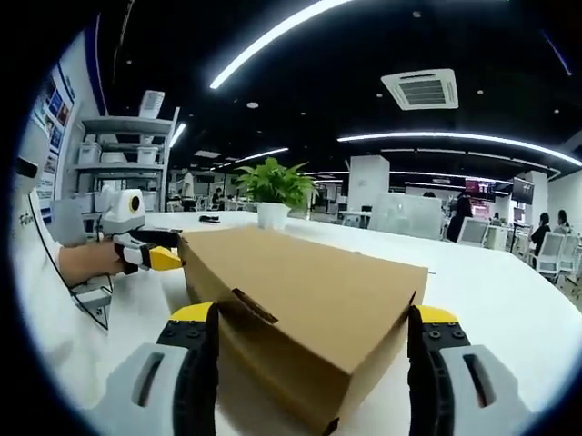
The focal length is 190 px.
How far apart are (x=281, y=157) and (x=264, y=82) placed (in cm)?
318.5

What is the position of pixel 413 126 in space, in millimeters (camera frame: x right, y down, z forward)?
(2117, -1865, 2999)

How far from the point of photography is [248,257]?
0.17 meters

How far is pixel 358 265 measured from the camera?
15.8cm

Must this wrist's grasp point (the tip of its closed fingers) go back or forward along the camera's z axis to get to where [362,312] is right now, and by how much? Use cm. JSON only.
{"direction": "back", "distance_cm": 3.7}

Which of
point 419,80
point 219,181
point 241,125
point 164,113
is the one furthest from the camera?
point 219,181

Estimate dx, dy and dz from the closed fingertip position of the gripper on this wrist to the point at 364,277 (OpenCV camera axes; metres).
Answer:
(0.033, -0.013, 0.008)

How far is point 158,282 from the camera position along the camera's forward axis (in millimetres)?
256

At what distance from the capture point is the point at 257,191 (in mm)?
832

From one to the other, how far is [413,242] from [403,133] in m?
3.54

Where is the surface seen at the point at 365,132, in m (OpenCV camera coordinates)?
(1.305, -1.963, 3.747)

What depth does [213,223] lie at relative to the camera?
3.005 ft

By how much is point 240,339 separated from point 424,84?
273.6cm

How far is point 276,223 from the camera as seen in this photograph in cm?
87.7

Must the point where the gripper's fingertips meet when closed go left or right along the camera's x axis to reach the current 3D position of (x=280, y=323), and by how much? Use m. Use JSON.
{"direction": "left", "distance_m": 0.023}

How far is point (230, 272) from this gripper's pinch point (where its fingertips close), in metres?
0.07

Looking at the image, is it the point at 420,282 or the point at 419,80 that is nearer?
the point at 420,282

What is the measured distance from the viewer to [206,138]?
4.39 metres

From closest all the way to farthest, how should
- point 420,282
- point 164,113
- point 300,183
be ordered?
point 420,282
point 300,183
point 164,113

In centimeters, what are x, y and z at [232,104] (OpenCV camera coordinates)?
(-136.8, -217.1, 289.2)

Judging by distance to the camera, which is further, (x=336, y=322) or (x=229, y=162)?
(x=229, y=162)

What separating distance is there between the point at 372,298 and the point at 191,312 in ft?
0.35

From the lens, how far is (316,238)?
76.9cm

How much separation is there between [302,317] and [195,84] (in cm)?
342.5

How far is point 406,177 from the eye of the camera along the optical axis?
512.6 centimetres

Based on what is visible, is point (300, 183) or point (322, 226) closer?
point (300, 183)

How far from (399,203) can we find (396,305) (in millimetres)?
1168
